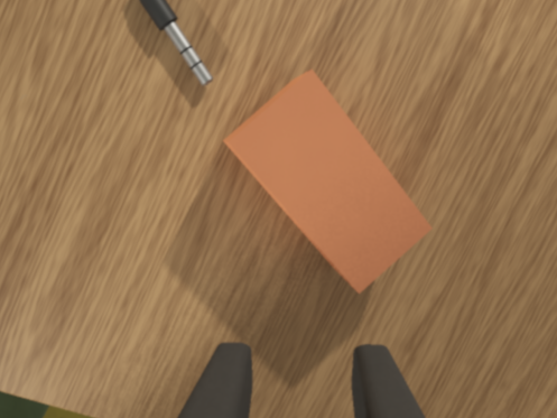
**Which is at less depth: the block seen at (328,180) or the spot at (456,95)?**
The block seen at (328,180)

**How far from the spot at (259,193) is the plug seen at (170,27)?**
About 9 centimeters

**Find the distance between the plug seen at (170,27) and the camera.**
About 20 centimeters

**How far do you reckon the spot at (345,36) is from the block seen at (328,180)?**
About 8 centimeters

